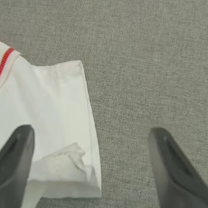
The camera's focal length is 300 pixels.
| the surface at (124, 107) distance from the white sleeve at (52, 97) | 4.8 cm |
| true distance the surface at (171, 64) to the surface at (69, 111) | 8.2 cm |
| depth to the white sleeve at (52, 97) | 18.7 cm |
| 3D distance between the surface at (13, 97) and the surface at (137, 6) | 12.9 cm |
| the surface at (13, 97)-the surface at (137, 6) closer to camera | the surface at (13, 97) |
| the surface at (171, 64) distance from lens | 21.3 cm |
| the surface at (124, 107) range from camera | 19.3 cm |
| measured distance the surface at (83, 99) to the surface at (95, 92) | 1.1 cm |
